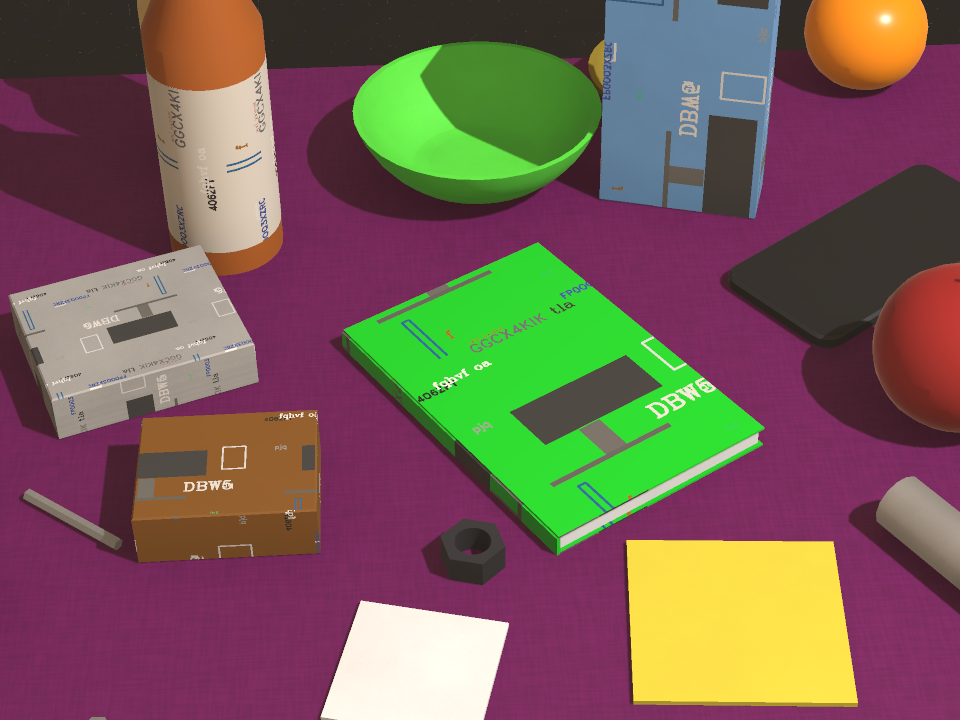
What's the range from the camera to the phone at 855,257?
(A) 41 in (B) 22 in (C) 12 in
(A) 41 in
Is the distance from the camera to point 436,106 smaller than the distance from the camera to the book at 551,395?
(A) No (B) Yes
(A) No
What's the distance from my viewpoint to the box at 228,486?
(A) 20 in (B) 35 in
(B) 35 in
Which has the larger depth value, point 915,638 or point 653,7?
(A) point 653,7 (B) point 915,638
(A) point 653,7
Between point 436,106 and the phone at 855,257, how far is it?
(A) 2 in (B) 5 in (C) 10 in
(C) 10 in
